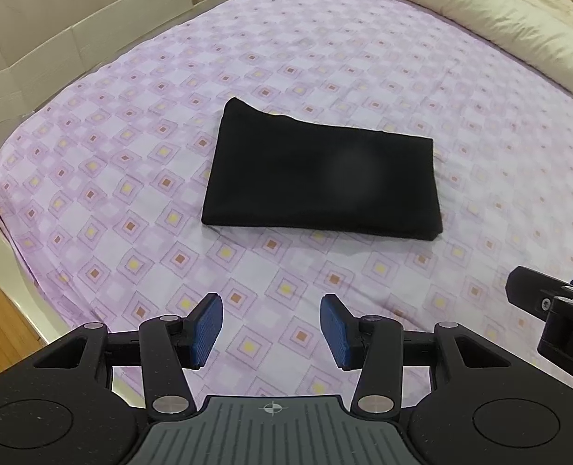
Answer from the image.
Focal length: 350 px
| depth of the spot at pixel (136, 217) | 40.3 cm. |
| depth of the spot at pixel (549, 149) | 49.8 cm. |
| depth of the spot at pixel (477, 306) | 36.5 cm. |
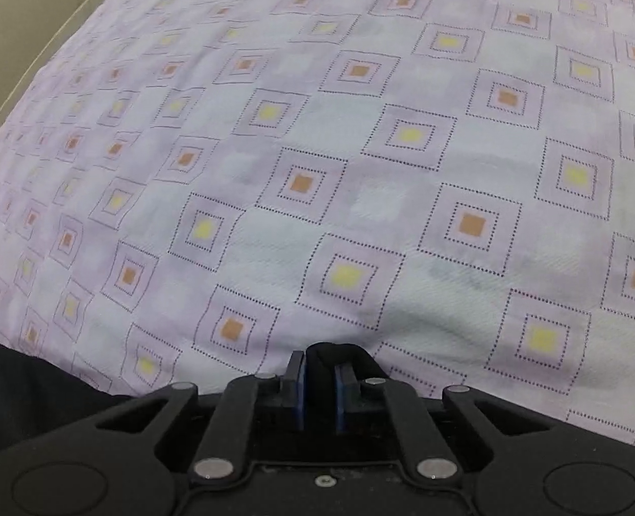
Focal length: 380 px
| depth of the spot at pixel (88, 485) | 4.7 cm. |
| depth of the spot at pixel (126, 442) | 6.1 cm. |
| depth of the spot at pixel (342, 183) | 17.6 cm. |
